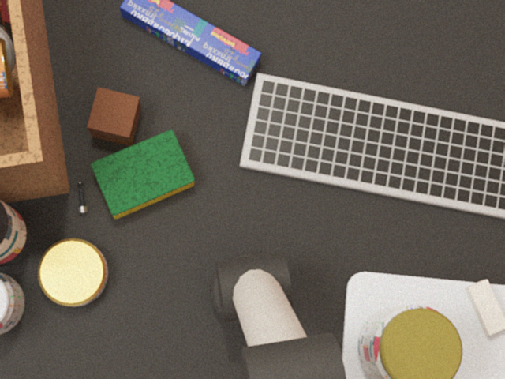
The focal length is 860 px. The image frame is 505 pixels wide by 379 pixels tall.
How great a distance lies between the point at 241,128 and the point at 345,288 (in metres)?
0.26

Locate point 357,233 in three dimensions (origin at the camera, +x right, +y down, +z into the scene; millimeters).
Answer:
(140, 59, 1153)

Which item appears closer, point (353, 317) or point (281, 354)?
point (281, 354)

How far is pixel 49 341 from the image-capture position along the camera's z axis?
110.0cm

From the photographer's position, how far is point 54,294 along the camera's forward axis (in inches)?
42.35

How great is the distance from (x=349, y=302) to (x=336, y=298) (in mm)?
231

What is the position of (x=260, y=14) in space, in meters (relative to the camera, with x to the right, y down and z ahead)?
(0.011, -0.242, 1.191)

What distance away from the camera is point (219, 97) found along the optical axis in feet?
3.83

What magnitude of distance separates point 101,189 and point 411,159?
1.353ft

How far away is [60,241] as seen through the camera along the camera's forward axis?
3.576ft

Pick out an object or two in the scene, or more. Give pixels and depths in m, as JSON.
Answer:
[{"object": "block", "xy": [486, 307], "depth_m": 0.905}, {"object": "keyboard", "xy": [375, 145], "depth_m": 1.157}]

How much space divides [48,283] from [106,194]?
0.13m

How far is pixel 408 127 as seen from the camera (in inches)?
45.85

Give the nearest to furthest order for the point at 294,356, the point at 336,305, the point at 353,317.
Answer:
1. the point at 294,356
2. the point at 353,317
3. the point at 336,305

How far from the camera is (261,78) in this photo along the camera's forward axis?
1.16 metres

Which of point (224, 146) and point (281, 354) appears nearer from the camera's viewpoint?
point (281, 354)

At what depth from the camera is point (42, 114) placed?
97.4 cm

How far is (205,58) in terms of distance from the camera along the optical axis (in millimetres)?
1149
